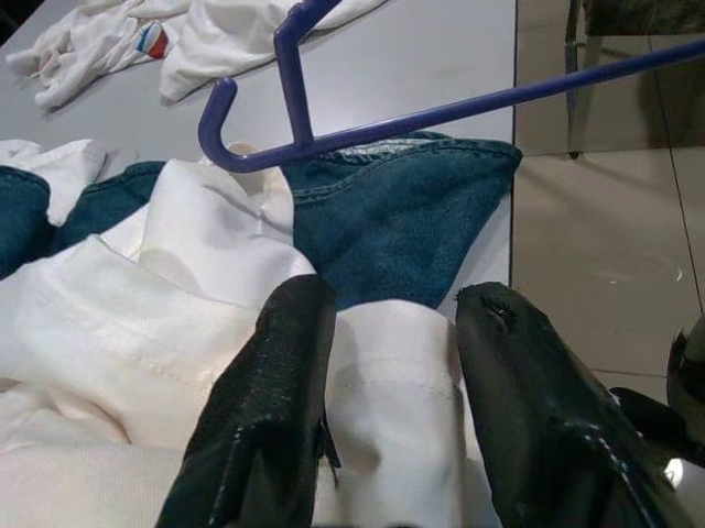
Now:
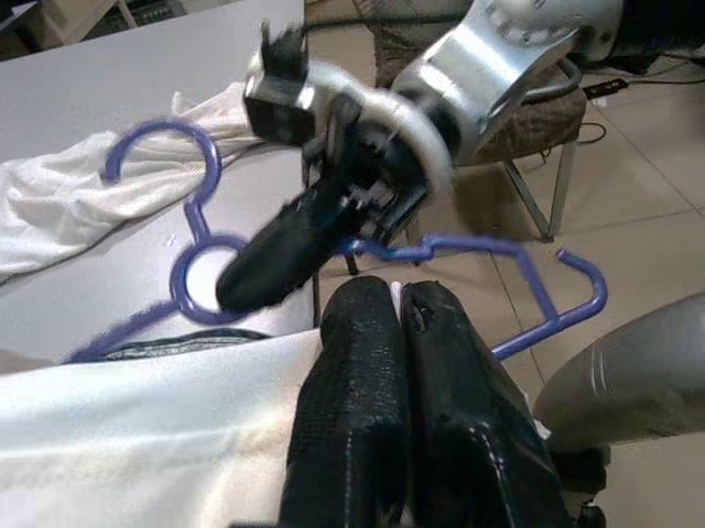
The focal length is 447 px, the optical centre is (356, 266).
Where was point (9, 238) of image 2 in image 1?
[204, 44]
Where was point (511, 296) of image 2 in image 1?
[687, 207]
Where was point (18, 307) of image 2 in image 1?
hidden
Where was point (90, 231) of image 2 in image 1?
hidden
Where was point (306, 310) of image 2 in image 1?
[506, 128]
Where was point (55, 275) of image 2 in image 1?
[245, 82]
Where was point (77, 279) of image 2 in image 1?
[265, 86]
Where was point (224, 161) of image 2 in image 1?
out of view
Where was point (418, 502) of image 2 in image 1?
on the gripper
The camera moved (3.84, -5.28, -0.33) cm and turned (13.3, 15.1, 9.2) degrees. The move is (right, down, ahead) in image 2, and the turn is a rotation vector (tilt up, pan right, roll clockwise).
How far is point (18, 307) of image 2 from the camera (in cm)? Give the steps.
Same point in image 1: hidden, so can't triangulate
Depth ≈ 34.4 cm
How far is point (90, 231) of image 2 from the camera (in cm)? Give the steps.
Same point in image 1: hidden, so can't triangulate
Depth ≈ 37.3 cm
